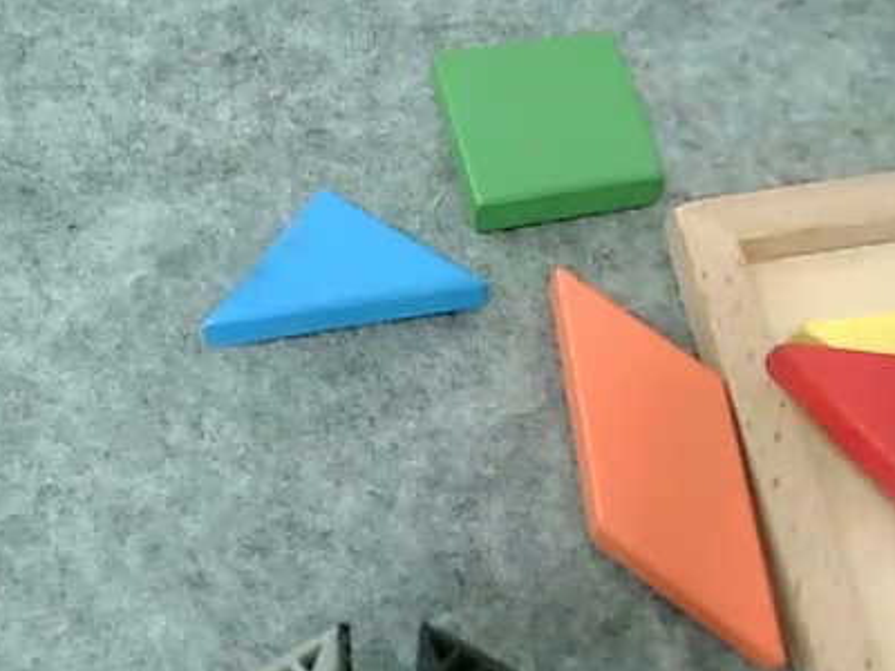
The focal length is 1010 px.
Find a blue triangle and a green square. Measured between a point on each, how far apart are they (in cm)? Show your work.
Blue triangle: pixel (341, 273), depth: about 16.4 cm
Green square: pixel (549, 128), depth: about 17.5 cm
Gap in the image plane: about 4.4 cm
Depth gap = 17.5 - 16.4 = 1.1 cm
Total distance = sqrt(gap in the image plane^2 + depth gap^2) = sqrt(4.4^2 + 1.1^2) = 4.5 cm
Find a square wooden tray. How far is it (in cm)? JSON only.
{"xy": [806, 609], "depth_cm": 14.6}
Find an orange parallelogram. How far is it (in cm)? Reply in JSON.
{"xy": [670, 466], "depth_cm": 15.5}
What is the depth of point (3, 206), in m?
0.174
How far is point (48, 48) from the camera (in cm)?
18.5
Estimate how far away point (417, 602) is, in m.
0.154
